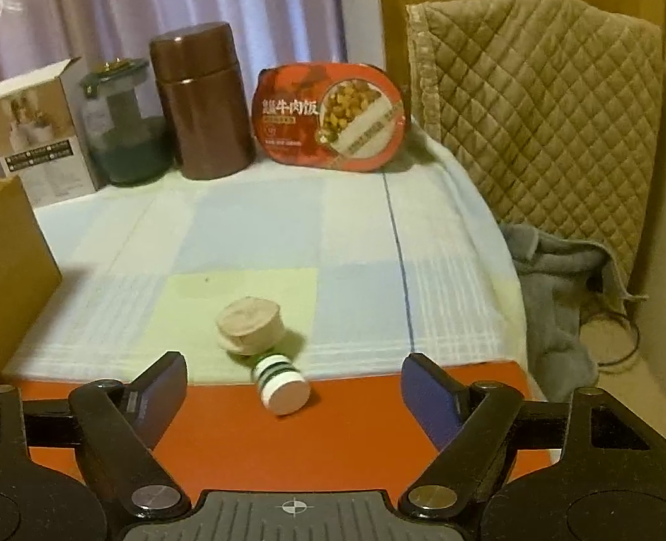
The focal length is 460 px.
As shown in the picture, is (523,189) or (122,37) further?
(122,37)

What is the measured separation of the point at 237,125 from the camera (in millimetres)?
582

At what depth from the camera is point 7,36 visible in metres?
1.21

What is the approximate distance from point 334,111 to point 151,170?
0.26 meters

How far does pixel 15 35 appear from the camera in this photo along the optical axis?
47.73 inches

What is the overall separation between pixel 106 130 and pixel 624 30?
75.4 centimetres

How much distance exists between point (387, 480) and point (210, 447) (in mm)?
117

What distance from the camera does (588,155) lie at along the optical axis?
2.064ft

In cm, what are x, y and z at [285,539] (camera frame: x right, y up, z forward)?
(-0.5, -3.3, 5.1)

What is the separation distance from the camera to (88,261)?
476mm

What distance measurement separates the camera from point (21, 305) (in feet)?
1.25

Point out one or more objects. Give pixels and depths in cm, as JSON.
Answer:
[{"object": "tan wooden puck", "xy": [249, 323], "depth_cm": 32.5}, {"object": "bench", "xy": [226, 437], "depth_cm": 29.6}]

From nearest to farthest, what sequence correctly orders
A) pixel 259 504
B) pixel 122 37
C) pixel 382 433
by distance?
pixel 259 504
pixel 382 433
pixel 122 37

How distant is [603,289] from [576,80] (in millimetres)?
353

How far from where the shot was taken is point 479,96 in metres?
0.59

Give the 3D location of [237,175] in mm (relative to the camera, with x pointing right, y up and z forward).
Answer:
(-124, 123, 594)

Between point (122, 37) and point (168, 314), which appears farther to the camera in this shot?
point (122, 37)

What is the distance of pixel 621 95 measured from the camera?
1.884 ft
